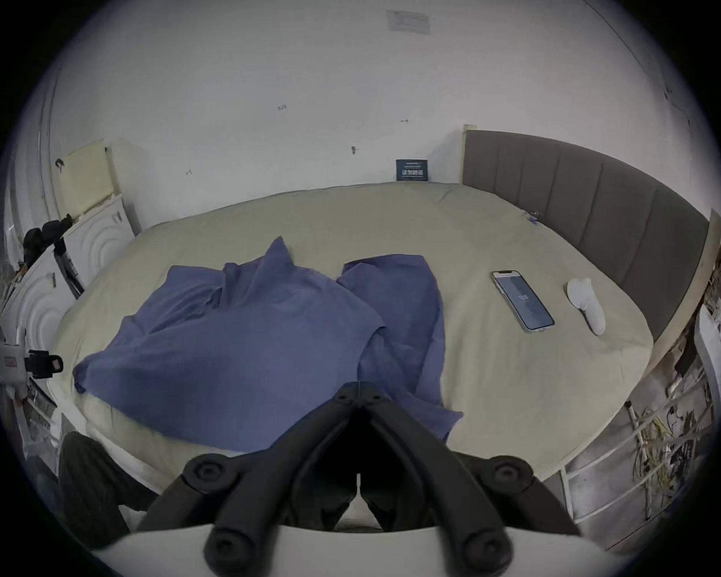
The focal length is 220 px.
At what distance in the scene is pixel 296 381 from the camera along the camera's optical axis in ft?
0.72

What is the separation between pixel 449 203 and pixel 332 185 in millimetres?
662

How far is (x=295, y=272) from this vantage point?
37.7 centimetres

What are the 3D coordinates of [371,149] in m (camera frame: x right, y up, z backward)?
(0.058, 0.715, -0.971)

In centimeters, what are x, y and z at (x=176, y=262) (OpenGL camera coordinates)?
(-54.8, 7.9, -48.8)

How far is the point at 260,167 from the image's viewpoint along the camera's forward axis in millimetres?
957

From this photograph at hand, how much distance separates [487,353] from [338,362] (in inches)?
7.55

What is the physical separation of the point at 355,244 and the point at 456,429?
1.307ft

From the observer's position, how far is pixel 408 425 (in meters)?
0.07

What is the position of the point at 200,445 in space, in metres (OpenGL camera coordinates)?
(-0.181, -0.177, -0.156)

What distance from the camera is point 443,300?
12.72 inches

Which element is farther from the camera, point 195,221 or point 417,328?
point 195,221

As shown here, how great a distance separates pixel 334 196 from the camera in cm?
83.4

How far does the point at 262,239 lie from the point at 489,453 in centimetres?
62.8

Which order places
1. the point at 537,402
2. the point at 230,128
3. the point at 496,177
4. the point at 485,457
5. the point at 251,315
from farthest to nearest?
the point at 230,128 > the point at 496,177 > the point at 251,315 > the point at 537,402 > the point at 485,457

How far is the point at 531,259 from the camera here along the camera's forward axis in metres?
0.39

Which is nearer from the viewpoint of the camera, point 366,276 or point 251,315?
point 251,315

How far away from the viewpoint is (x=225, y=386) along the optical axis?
20.8cm

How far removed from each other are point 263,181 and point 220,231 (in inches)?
20.74

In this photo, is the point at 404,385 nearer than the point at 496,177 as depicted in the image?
Yes

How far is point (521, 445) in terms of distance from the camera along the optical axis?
14.7 cm

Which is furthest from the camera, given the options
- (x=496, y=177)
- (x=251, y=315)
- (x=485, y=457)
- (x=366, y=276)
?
(x=496, y=177)

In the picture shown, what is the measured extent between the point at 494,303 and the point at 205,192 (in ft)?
4.72
